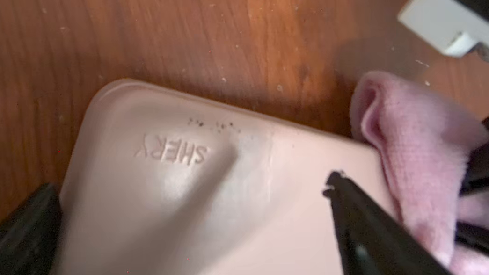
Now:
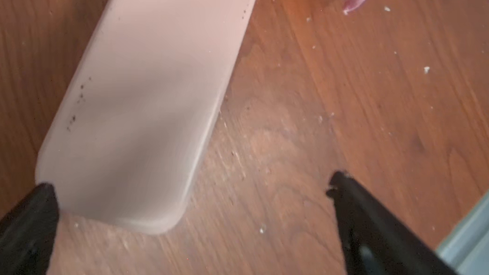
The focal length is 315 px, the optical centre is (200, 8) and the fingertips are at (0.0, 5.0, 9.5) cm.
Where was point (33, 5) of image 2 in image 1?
[79, 65]
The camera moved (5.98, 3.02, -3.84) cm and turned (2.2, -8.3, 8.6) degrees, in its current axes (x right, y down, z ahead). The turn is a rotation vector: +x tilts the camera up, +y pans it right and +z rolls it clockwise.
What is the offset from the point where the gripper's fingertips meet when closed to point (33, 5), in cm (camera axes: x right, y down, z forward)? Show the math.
In image 1: (79, 65)
Lens distortion: small
With the camera's turn undone = (79, 65) rotated by (-2.2, 8.3, -8.6) degrees = (138, 89)
Disparity in x = 138 - 33 = 105 px
Pixels from centre = 138 - 200 = -62 px
Depth = (focal length * move right - pixels from centre * move ahead) / disparity = (315 * 5.98 - (-62) * (-3.84)) / 105 = (1883.7 - 238.08) / 105 = 1645.62 / 105 = 15.7 cm
Right of the camera = (x - centre x) * depth / focal length = (33 - 200) * 15.7 / 315 = -8.3 cm
Down from the camera = (y - centre y) * depth / focal length = (5 - 8) * 15.7 / 315 = -0.1 cm
Offset = (right, down, depth) - fingertips = (-8.3, -0.1, 15.7) - (0.0, 5.0, 9.5) = (-8.3, -5.1, 6.2) cm
Between the fingers? no
